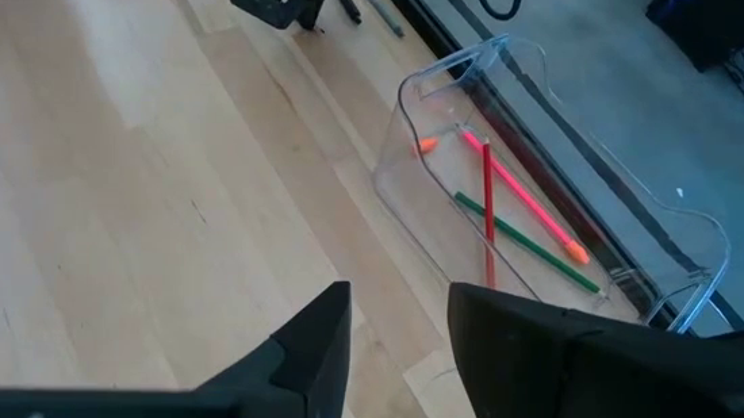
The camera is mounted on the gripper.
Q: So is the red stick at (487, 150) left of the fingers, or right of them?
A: right
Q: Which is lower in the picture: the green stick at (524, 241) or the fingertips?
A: The fingertips.
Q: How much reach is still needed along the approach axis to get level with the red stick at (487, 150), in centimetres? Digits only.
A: 35
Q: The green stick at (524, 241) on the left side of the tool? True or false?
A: False.
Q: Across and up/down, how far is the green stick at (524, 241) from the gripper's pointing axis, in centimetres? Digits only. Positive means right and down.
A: [14, 10]
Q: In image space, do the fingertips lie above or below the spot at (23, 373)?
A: Above.
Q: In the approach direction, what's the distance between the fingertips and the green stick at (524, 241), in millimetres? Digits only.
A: 294
